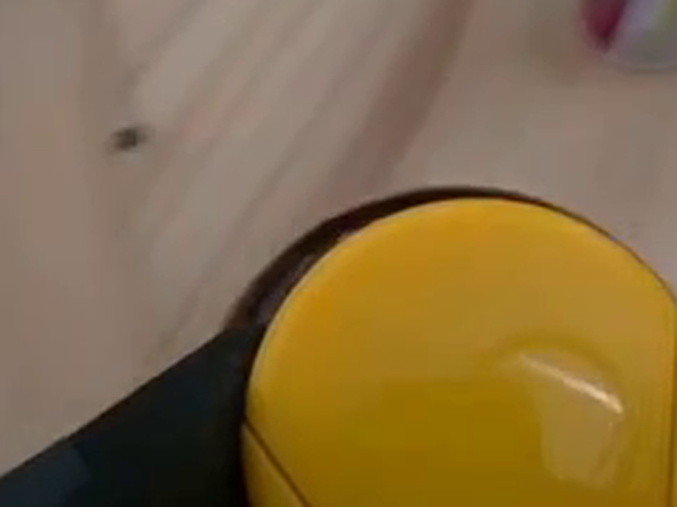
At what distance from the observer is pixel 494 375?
0.087 metres

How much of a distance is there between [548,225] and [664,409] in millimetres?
21

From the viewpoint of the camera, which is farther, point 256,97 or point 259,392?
point 256,97

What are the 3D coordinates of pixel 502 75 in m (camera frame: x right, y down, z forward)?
(0.091, -0.099, 0.500)

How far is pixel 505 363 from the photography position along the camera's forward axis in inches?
3.42

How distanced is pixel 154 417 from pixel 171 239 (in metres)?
0.371

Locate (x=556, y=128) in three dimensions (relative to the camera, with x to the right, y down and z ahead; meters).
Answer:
(0.117, -0.067, 0.484)

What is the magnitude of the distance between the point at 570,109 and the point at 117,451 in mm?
452

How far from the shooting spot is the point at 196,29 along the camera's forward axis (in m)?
0.508

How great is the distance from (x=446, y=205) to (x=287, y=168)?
375 mm

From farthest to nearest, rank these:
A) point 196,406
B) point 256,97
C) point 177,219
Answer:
1. point 256,97
2. point 177,219
3. point 196,406

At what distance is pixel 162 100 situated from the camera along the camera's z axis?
1.587 ft

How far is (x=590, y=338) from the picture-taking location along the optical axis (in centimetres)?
8.8

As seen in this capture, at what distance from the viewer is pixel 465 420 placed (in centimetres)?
8.6

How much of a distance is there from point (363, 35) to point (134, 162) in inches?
5.77

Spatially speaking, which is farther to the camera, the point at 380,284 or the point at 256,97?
the point at 256,97

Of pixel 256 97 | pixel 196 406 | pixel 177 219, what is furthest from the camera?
pixel 256 97

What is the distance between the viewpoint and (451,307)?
0.292ft

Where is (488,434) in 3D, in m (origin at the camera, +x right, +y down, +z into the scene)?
(0.014, 0.017, 0.086)

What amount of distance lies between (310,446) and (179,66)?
1.422 ft

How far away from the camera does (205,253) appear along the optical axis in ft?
1.451

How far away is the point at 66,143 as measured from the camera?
296 millimetres

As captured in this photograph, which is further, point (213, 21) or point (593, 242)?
point (213, 21)
